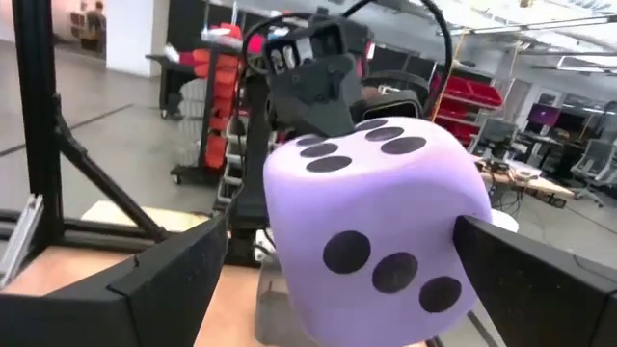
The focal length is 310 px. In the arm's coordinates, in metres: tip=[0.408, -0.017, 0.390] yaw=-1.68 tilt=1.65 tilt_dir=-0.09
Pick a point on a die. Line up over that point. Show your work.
Die: at (371, 189)
Going straight down, the gripper lands at: (340, 228)
Gap right in the picture ≈ 0.006 m
Gap up in the picture ≈ 0.000 m
Picture right, in the arm's axes = (cos(yaw), sin(yaw)) = (cos(-1.68), sin(-1.68)) = (-0.109, -0.994)
Picture up, in the arm's axes = (-sin(yaw), cos(yaw)) = (0.994, -0.109)
Move = gap right × picture right + gap up × picture up = 0.006 × (-0.109, -0.994) + 0.000 × (0.994, -0.109) = (-0.001, -0.006) m
Target = tip + move = (0.408, -0.017) + (-0.001, -0.006) = (0.407, -0.023) m
Distance to move = √((-0.001)² + (-0.006)²) = 0.006 m
Lined up before moving (within 0.02 m)? 0.006 < 0.02, so yes
